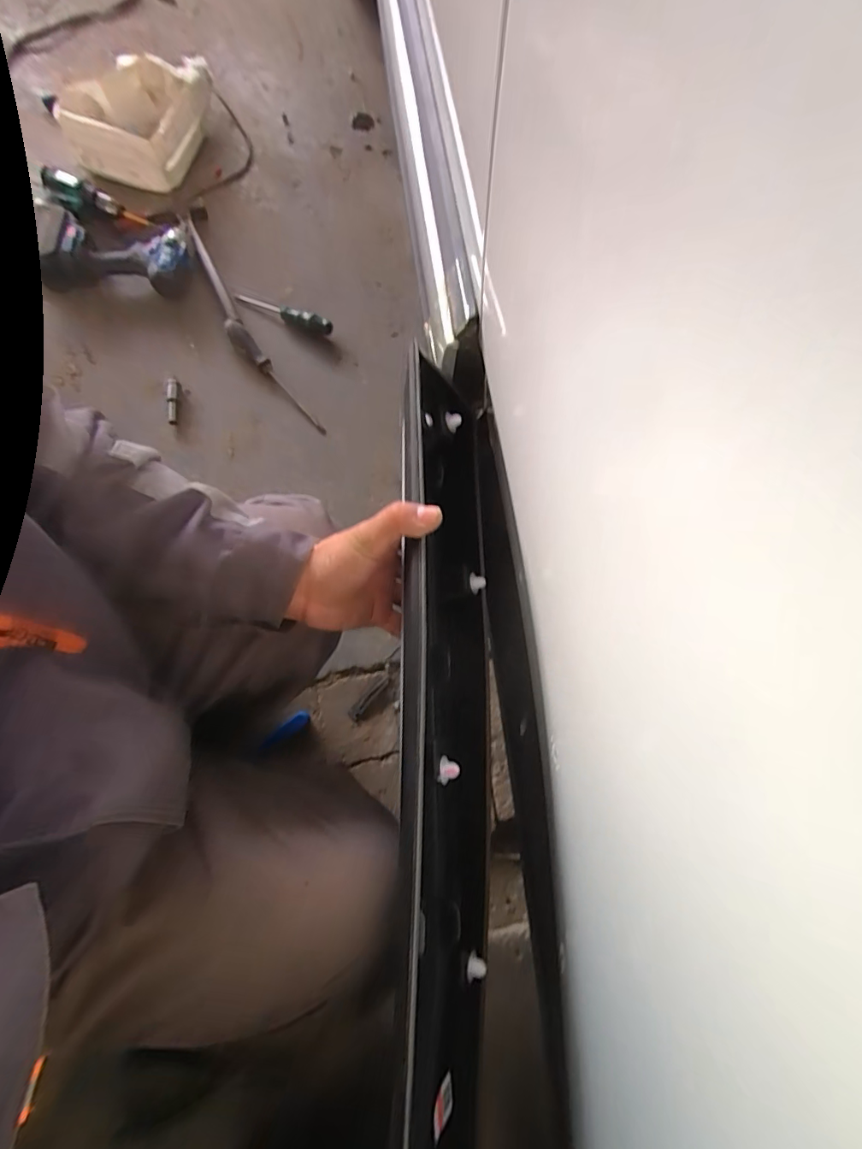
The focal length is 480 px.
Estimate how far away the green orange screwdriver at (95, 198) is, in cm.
89.4
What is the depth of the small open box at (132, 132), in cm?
94.2
